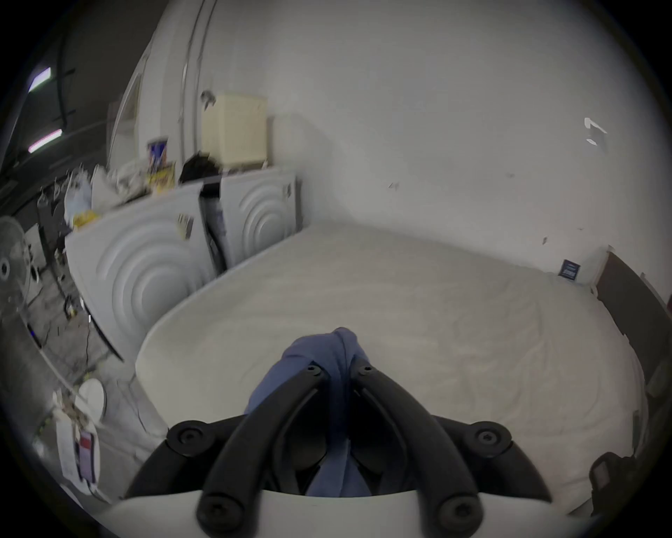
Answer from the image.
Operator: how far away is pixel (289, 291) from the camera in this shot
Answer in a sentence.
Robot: Seen from the camera, pixel (289, 291) lies at a depth of 23.6 inches.
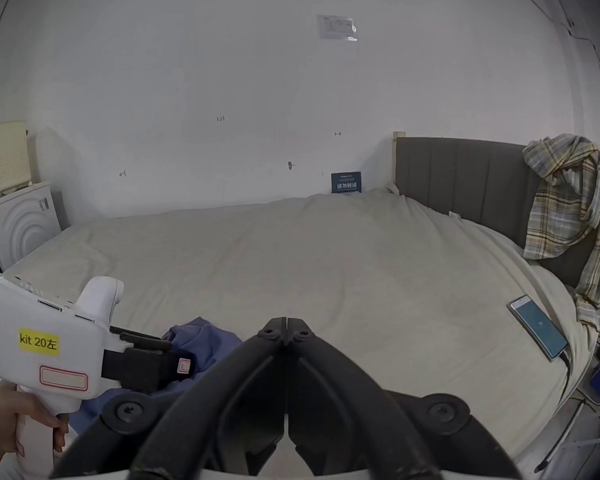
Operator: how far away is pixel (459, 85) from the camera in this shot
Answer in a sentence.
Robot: Seen from the camera, pixel (459, 85) lies at a depth of 40.7 inches.
